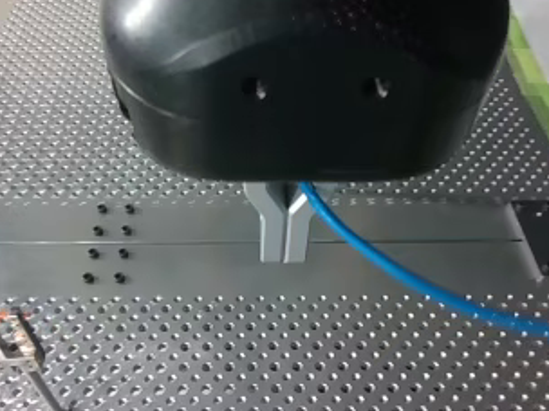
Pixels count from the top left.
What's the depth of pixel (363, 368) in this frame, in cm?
49.1 cm
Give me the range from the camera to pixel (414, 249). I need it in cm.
57.4 cm
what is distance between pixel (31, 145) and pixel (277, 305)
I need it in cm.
36.4 cm
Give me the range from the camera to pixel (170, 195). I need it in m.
0.608 m
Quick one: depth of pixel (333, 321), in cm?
51.2 cm
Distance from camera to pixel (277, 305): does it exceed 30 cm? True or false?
true
